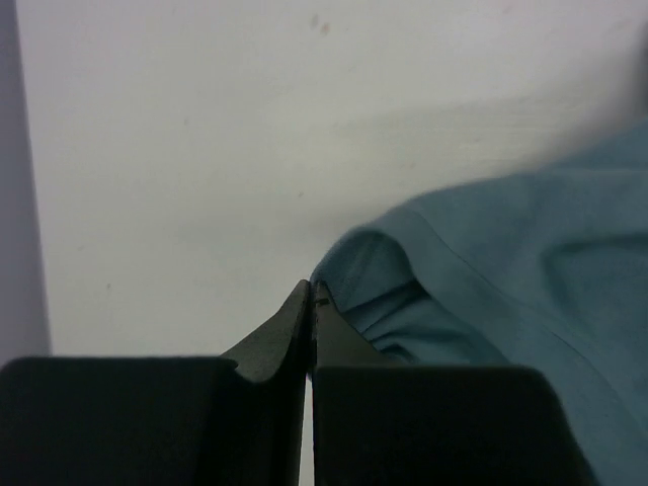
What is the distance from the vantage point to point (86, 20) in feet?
1.186

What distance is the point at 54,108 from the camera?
15.12 inches

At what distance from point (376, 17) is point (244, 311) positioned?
26.9 centimetres

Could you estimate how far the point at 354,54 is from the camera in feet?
1.012

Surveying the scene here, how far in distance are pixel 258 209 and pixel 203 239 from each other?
0.207 ft

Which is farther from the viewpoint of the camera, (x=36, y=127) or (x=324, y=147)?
(x=36, y=127)

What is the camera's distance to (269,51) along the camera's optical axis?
0.324 m

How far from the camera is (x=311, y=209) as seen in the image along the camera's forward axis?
334mm

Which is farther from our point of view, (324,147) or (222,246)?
(222,246)

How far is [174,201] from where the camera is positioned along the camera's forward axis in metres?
0.365

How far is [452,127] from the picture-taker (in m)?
0.299

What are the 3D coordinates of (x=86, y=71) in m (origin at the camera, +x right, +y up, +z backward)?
(-0.231, 0.165, -0.369)

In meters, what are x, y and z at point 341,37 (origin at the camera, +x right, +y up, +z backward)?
(0.009, 0.164, -0.309)

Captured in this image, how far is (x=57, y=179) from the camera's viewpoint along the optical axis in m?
0.395

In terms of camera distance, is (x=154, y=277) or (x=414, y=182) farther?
(x=154, y=277)

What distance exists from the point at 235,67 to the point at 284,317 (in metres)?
0.287

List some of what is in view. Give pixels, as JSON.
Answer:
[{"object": "t-shirt", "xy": [506, 285]}]

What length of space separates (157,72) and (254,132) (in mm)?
109
